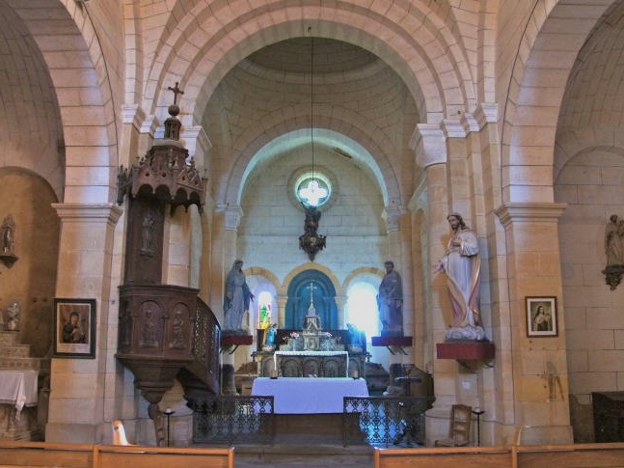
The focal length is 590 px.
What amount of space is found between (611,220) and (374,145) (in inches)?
245

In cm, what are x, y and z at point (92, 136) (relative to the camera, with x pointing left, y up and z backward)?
(284, 126, -756)

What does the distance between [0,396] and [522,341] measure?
6511mm

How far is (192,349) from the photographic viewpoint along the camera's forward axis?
7.70 meters

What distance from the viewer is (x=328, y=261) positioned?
1772cm

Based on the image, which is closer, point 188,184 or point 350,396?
point 188,184

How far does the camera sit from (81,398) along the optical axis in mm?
7066

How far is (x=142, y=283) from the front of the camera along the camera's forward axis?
7.80 m

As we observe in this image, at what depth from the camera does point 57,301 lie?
23.9 feet

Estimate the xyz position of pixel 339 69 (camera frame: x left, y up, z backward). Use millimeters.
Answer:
(-640, 3892, -14015)

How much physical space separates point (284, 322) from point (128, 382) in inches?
383

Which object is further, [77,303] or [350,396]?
[350,396]

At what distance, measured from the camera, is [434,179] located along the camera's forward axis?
8974mm

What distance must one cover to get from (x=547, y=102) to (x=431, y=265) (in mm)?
2637

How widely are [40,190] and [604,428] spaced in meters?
8.81

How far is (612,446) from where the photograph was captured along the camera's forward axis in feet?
13.9

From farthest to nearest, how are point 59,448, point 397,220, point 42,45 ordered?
point 397,220
point 42,45
point 59,448

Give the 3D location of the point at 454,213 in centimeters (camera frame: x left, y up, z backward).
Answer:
(-193, 27, -803)

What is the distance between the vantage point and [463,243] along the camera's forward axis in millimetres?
7628

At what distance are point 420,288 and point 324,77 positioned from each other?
552cm

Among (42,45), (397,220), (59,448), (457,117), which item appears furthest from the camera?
(397,220)

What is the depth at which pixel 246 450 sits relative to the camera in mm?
7883

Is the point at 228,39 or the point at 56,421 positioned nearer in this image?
the point at 56,421
